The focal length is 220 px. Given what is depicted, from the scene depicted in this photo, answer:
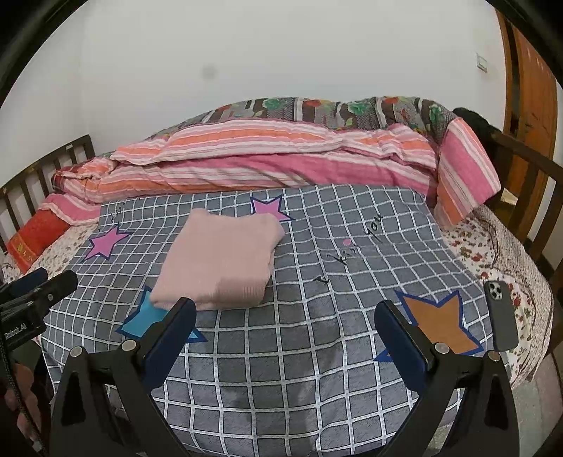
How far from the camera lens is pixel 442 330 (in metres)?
0.24

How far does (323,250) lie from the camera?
0.41 meters

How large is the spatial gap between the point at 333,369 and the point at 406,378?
0.19 metres

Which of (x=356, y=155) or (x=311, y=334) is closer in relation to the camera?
(x=311, y=334)

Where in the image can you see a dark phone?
[501, 320]

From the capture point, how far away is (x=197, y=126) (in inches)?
23.08

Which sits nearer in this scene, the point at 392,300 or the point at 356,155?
the point at 392,300

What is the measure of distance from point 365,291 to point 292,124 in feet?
1.68

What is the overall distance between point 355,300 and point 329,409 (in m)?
0.16

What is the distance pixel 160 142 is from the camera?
603mm

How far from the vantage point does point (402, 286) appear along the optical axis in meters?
0.32

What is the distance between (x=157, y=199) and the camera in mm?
562

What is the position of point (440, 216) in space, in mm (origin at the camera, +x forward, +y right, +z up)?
(469, 411, 62)

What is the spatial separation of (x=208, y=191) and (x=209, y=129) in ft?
0.63

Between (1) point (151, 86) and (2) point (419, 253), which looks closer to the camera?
(2) point (419, 253)

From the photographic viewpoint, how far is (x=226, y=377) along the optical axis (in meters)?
0.23

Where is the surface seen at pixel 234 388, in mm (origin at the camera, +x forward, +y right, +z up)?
(221, -64, -187)

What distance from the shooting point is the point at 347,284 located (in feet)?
1.08
